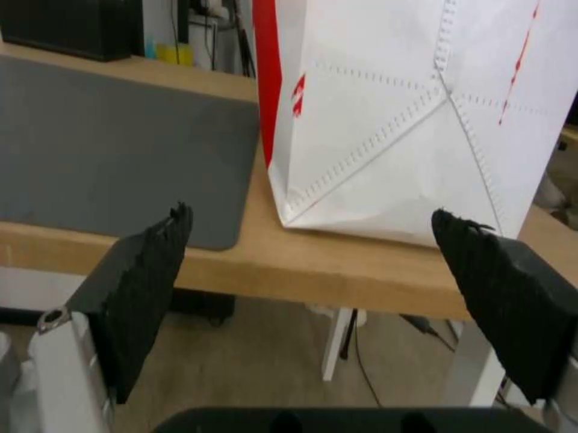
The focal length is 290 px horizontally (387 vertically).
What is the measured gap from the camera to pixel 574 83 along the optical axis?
0.664ft

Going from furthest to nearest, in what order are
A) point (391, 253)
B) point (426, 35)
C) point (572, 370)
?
point (391, 253) > point (426, 35) > point (572, 370)

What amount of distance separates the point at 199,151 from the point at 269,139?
12.3 centimetres

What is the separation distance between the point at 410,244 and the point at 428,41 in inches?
4.58

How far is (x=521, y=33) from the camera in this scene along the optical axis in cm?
18.7

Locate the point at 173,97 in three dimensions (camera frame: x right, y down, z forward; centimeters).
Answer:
(-19.1, -14.8, 47.6)

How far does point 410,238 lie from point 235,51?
242.4 centimetres

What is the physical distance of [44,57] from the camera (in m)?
0.548

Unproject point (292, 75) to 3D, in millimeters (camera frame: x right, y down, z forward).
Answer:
(3, -76, 208)

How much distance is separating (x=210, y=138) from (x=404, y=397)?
1071mm

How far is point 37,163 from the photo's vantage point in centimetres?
25.6

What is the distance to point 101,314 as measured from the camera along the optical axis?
2.85 inches

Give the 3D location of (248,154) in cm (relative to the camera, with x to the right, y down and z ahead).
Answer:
(-4.8, -5.6, 34.5)

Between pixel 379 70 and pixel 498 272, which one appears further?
pixel 379 70

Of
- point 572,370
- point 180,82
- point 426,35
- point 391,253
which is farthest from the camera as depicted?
point 180,82

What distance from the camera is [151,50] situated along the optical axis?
0.939 m

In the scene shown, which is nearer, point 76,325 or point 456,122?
point 76,325

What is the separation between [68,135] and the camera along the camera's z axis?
1.002 ft

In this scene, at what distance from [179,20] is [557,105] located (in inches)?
51.80

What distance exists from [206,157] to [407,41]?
8.61 inches

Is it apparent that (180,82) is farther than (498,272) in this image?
Yes

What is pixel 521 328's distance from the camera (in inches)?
3.22

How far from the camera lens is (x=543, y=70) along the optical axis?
0.195 m
